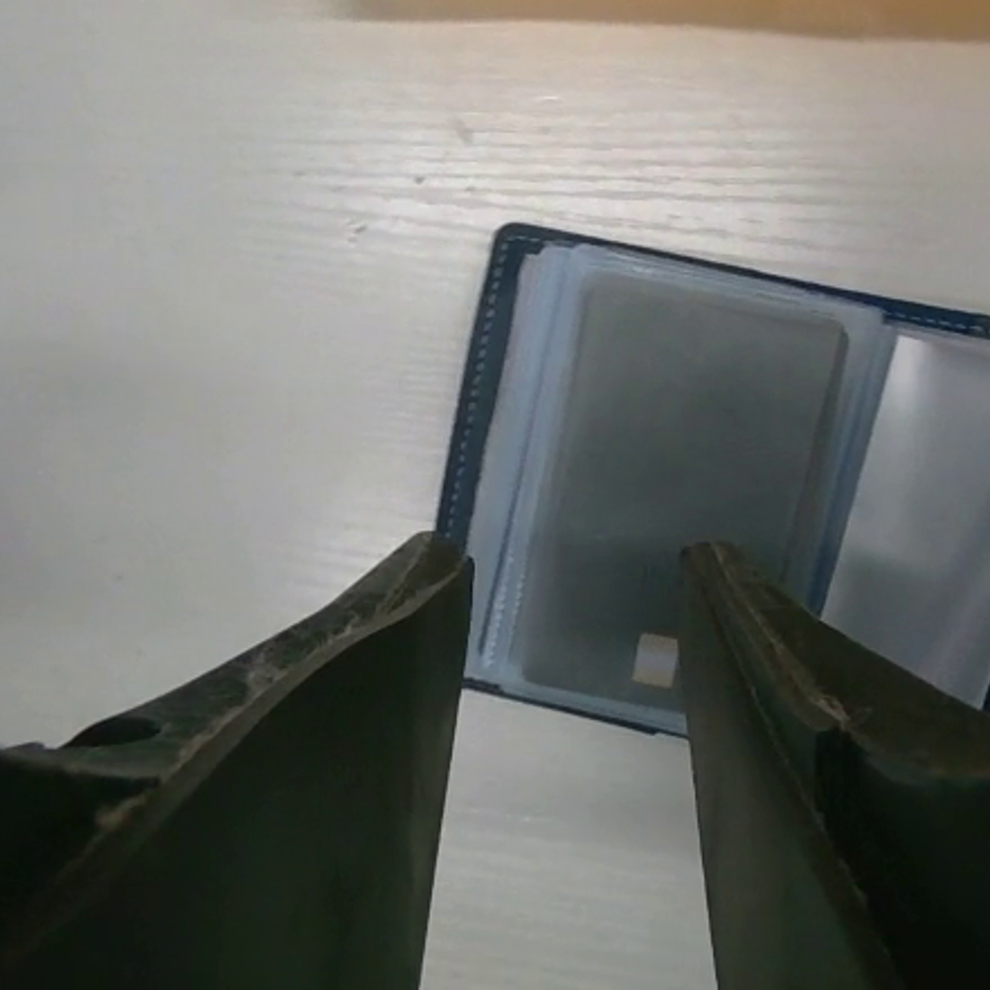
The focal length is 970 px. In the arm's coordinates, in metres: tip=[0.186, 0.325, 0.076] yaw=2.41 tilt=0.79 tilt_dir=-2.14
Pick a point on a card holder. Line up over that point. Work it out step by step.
Card holder: at (676, 421)
Going straight down, the gripper lands at: (616, 506)
Gap right in the image ≈ 0.013 m
Gap up in the image ≈ 0.018 m
Image right, in the arm's axes = (cos(yaw), sin(yaw)) = (cos(2.41), sin(2.41)) = (-0.744, 0.668)
Image up, in the arm's axes = (-sin(yaw), cos(yaw)) = (-0.668, -0.744)
Move = gap right × image right + gap up × image up = 0.013 × (-0.744, 0.668) + 0.018 × (-0.668, -0.744) = (-0.022, -0.005) m
New position = tip + move = (0.186, 0.325) + (-0.022, -0.005) = (0.164, 0.320) m
Length of the move = √((-0.022)² + (-0.005)²) = 0.023 m
Lined up already (within 0.02 m)? 0.023 ≥ 0.02, so no
